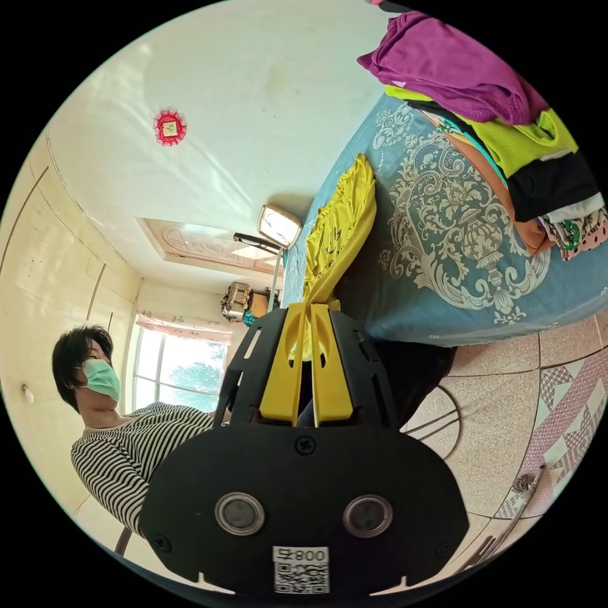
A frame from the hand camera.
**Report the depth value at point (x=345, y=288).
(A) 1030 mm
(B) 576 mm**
B

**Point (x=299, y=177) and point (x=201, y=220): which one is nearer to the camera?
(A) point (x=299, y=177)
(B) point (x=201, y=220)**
A

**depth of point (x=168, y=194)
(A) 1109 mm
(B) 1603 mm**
A

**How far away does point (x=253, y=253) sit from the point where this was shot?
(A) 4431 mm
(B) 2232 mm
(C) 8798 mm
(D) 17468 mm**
B

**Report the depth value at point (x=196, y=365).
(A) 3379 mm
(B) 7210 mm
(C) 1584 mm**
A

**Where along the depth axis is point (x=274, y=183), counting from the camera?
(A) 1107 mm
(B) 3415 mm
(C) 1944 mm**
A

